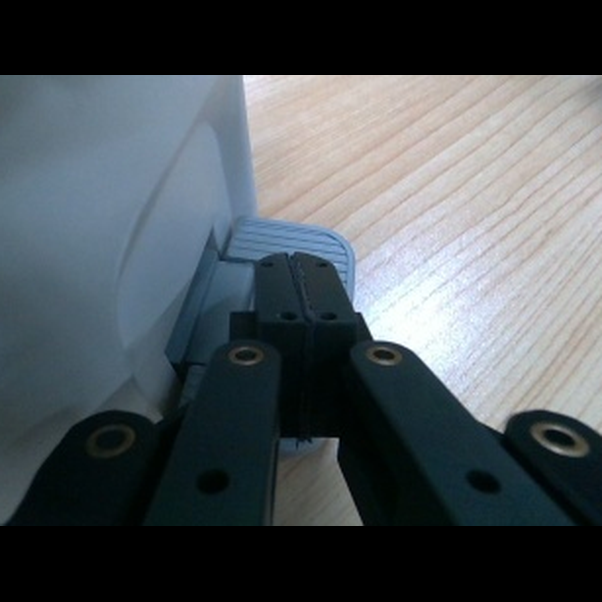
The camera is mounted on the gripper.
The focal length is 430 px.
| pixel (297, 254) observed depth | 112 mm |
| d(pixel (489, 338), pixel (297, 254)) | 64 mm |
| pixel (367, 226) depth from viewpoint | 159 mm |
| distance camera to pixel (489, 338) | 131 mm |
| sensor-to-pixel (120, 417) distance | 62 mm |
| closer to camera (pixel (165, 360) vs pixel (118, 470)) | Pixel (118, 470) |
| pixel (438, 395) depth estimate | 67 mm |
